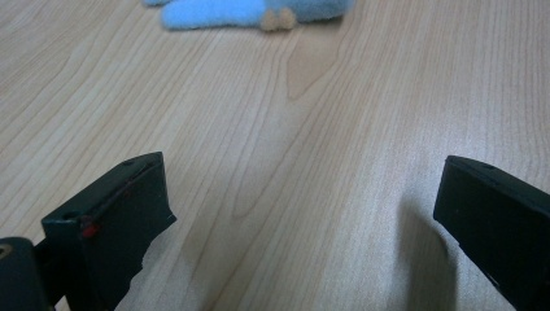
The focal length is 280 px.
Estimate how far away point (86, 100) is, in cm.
14.1
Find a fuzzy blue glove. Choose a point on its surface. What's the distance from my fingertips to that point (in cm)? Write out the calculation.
Where the fingertips would meet: at (299, 174), depth ≈ 11.4 cm
Fuzzy blue glove: at (188, 14), depth ≈ 15.4 cm
Forward = object depth - fingertip depth = 15.4 - 11.4 = 4.0 cm
Right of the fingertips ≈ -5.7 cm
Down from the fingertips ≈ -8.5 cm
Total distance = sqrt(forward^2 + right^2 + down^2) = sqrt(4.0^2 + (-5.7)^2 + (-8.5)^2) = 11.0 cm
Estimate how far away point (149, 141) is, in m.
0.126
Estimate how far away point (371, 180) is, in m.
0.109
